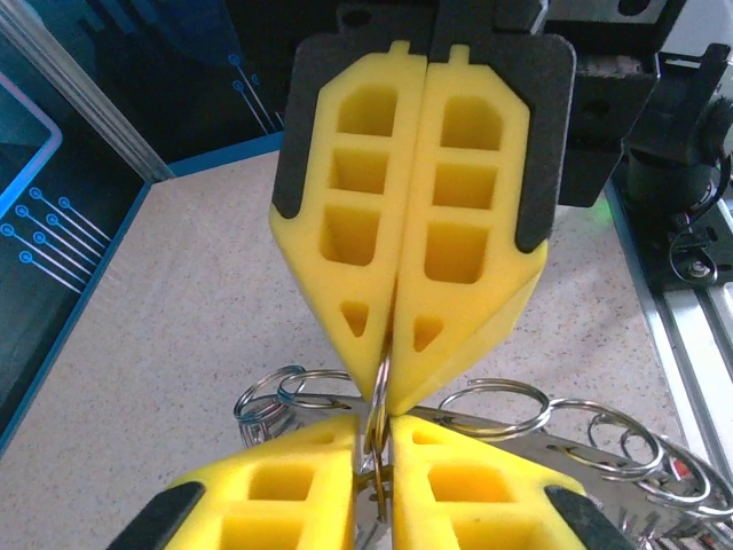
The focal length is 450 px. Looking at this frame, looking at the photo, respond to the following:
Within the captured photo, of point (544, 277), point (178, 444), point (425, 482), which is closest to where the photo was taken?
point (425, 482)

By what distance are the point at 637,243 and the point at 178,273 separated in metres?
0.554

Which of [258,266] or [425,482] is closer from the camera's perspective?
[425,482]

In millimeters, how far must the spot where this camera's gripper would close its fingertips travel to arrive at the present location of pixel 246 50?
98

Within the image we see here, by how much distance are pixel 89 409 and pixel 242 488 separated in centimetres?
56.8

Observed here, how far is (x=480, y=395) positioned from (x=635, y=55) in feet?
1.007

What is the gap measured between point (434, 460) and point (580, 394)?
1.044ft

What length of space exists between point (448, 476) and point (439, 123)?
0.198 ft

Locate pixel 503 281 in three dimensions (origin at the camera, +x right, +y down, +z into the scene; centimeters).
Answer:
(2.3, 0.1, 7.5)

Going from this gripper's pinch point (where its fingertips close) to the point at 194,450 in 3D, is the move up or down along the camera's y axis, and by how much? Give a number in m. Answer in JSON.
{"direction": "down", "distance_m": 0.140}

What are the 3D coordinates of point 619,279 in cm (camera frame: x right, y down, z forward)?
(22.1, 0.4, 38.6)

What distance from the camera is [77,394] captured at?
0.549 metres

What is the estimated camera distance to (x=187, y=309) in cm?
56.9

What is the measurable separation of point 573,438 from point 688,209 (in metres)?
0.225

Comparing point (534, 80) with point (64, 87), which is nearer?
point (534, 80)

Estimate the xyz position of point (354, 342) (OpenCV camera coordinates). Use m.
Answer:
(-0.002, 0.012, 0.077)

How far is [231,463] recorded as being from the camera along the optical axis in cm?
7.0

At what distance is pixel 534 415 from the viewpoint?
34.2 centimetres

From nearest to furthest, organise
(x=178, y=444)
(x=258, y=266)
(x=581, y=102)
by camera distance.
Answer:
1. (x=581, y=102)
2. (x=178, y=444)
3. (x=258, y=266)

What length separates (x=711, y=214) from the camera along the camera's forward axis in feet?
1.251

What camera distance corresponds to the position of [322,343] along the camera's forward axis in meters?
0.461

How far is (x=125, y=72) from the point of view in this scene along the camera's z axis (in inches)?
27.96

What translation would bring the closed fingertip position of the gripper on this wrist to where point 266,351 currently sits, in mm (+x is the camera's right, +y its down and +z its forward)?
(-109, 48, 387)

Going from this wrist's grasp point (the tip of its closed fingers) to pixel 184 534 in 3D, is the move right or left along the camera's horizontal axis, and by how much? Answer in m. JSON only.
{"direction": "left", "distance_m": 0.024}

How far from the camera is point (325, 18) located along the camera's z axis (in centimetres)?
10.0

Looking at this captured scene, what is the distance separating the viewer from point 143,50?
680 mm

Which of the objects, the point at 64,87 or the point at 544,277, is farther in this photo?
the point at 64,87
